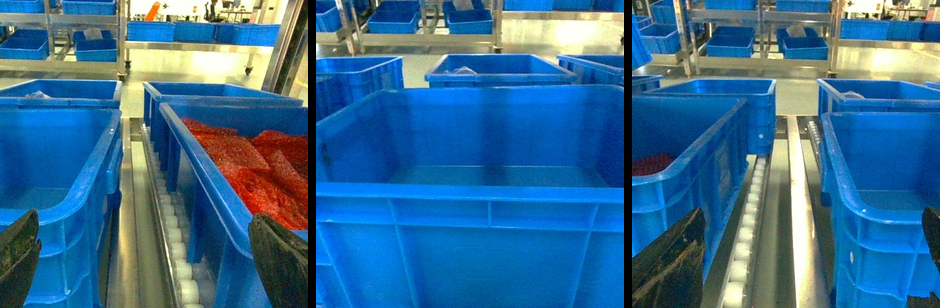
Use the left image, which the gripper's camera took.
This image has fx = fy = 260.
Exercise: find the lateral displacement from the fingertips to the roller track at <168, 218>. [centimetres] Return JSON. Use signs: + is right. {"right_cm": 7.6}
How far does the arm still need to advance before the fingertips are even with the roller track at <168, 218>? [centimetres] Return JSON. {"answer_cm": 28.1}
